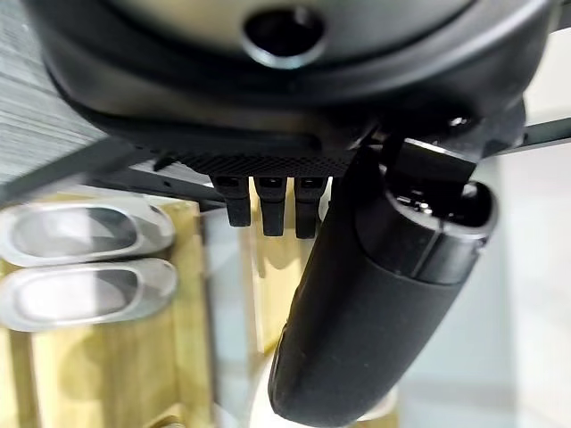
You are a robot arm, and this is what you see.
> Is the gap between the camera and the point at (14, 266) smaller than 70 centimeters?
Yes.
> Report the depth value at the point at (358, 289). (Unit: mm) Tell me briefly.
The z-distance from the camera to the point at (358, 289) is 62 millimeters.
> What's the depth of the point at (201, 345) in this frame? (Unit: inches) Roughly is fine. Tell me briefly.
Measured from the camera, the point at (201, 345) is 21 inches away.
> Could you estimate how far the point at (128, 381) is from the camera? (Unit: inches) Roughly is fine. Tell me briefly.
Seen from the camera, the point at (128, 381) lies at a depth of 18 inches.
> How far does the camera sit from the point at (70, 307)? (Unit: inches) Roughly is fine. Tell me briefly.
From the viewpoint of this photo, the point at (70, 307) is 15 inches away.
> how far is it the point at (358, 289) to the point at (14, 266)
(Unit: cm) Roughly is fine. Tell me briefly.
The 3D distance between the point at (358, 289) and the point at (14, 266) comes to 47 centimeters.
